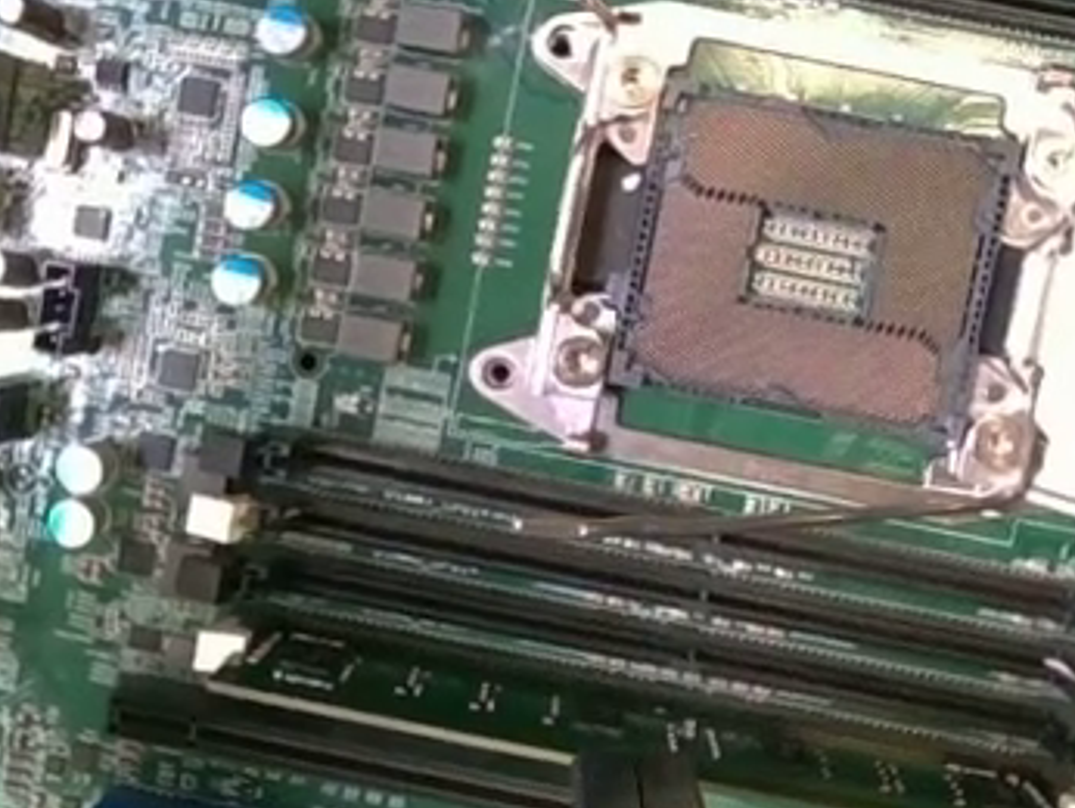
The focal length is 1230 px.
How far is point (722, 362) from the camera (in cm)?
20.6
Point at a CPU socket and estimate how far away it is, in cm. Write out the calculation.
Location: (837, 225)
Opposite edges: (774, 487), (860, 26)
Span in pixels = √((860 - 774)² + (487 - 26)²) = 469 px
Real span ≈ 7.9 cm
Distance = focal length × real span / span in pixels = 1230 × 7.9 / 469 = 20.7 cm
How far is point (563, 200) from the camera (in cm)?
19.9
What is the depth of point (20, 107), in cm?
21.1
